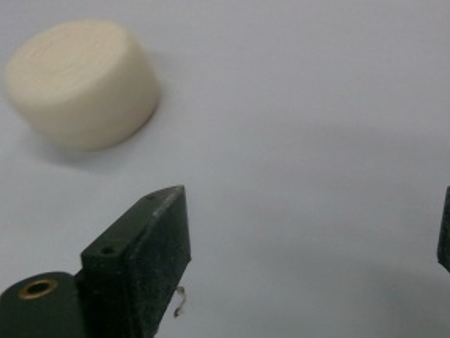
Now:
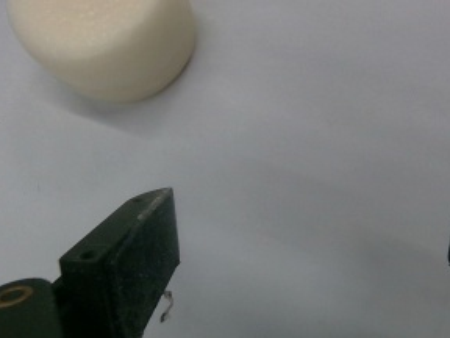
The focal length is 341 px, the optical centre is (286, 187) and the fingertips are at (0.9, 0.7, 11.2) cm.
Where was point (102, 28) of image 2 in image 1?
[76, 79]
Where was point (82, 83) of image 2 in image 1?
[57, 129]
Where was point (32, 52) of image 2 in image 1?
[14, 104]
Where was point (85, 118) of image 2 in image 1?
[58, 166]
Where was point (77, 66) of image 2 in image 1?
[50, 110]
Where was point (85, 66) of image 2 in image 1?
[56, 110]
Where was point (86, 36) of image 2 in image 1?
[62, 87]
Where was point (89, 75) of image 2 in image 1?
[60, 118]
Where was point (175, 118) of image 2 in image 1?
[139, 158]
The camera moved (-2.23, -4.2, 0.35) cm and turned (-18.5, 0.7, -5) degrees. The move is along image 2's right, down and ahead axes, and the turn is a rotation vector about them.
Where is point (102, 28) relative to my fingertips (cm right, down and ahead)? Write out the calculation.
In image 1: (76, 79)
Lens distortion: small
With the camera's turn undone = (76, 79) rotated by (18.5, -0.7, 5) degrees = (47, -87)
Shift in y = -87 − 28 = -115 px
Pixels from centre = -87 − 187 = -274 px
Depth = (focal length × move down − pixels from centre × move ahead) / shift = (341 × (-4.2) − (-274) × 0.35) / (-115) = (-1432.2 − (-95.9)) / (-115) = -1336.3 / (-115) = 11.6 cm
Right of the camera = (x − centre x) × depth / focal length = (102 − 286) × 11.6 / 341 = -6.3 cm
Down from the camera = (y − centre y) × depth / focal length = (28 − 187) × 11.6 / 341 = -5.4 cm
From the fingertips = (right, down, depth) − fingertips = (-6.3, -5.4, 11.6) − (0.9, 0.7, 11.2) = (-7.2, -6.1, 0.4) cm
Is that point where the fingertips would close? no
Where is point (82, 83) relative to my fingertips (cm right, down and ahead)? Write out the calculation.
In image 1: (57, 129)
Lens distortion: small
With the camera's turn undone = (57, 129) rotated by (18.5, -0.7, 5) degrees = (32, -21)
Shift in y = -21 − 83 = -104 px
Pixels from centre = -21 − 187 = -208 px
Depth = (focal length × move down − pixels from centre × move ahead) / shift = (341 × (-4.2) − (-208) × 0.35) / (-104) = (-1432.2 − (-72.8)) / (-104) = -1359.4 / (-104) = 13.1 cm
Right of the camera ≈ -8.0 cm
Down from the camera ≈ -4.0 cm
From the fingertips = (right, down, depth) − fingertips = (-8.0, -4.0, 13.1) − (0.9, 0.7, 11.2) = (-8.9, -4.7, 1.9) cm
Is that point where the fingertips would close? no
